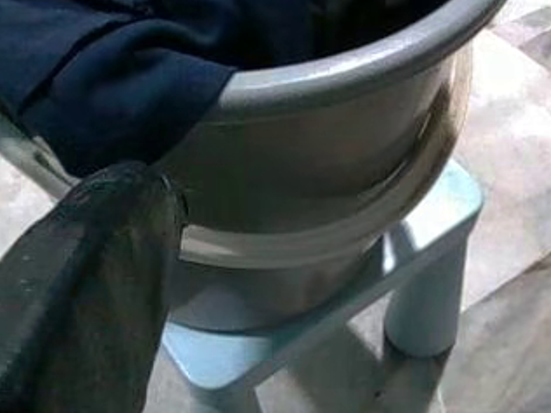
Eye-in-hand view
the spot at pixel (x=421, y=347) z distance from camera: 778 millimeters.
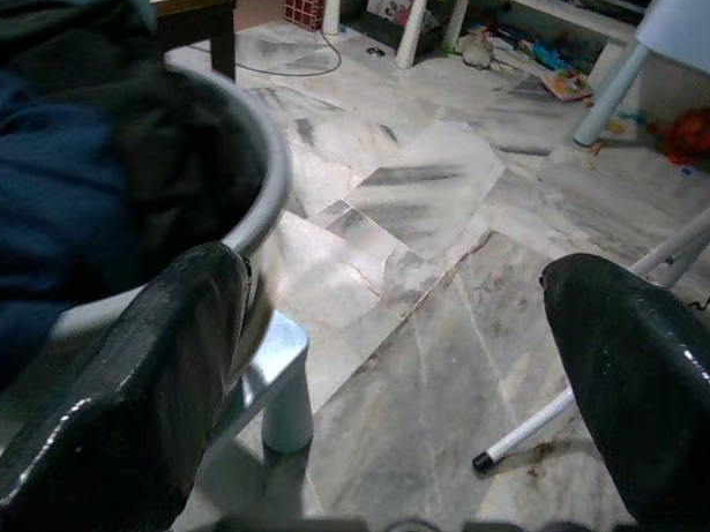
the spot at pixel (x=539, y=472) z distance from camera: 816 millimeters.
